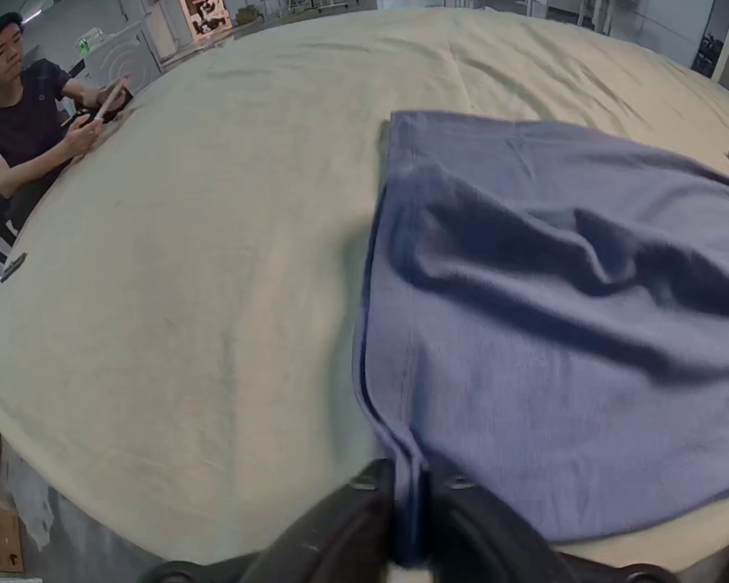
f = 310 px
> Quick one: depth of point <479, 169>, in inches?
7.6 inches
> Is point <166, 122> or point <196, 506> the nearer one?
point <196, 506>
> the depth at point <267, 226>, in inches?
7.8 inches
> Quick one: point <190, 114> nearer the lens than point <300, 336>? Answer yes or no.
no
